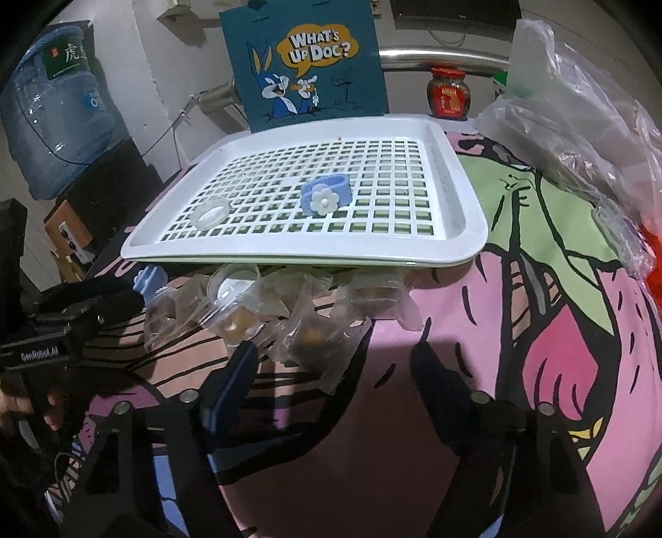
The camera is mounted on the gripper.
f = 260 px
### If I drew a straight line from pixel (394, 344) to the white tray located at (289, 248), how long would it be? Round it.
3 in

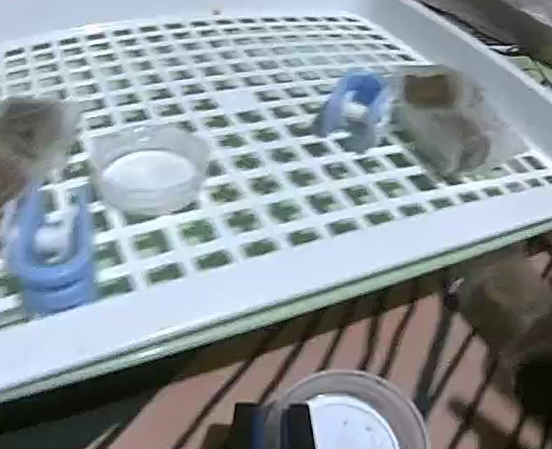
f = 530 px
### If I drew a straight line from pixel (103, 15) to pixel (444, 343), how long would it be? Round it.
10 in

